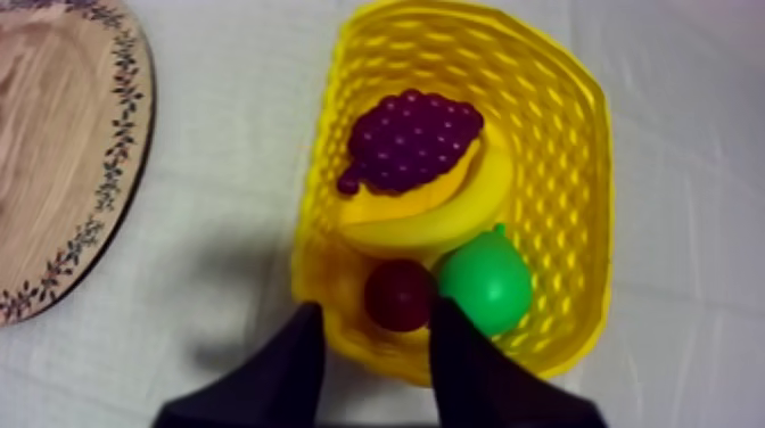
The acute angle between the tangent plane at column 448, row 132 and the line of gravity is 63 degrees.
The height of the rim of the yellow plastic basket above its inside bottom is 4.1 inches.
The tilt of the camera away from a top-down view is 16 degrees.
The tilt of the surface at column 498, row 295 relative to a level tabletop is 11 degrees.
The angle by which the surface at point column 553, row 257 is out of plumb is 13 degrees.
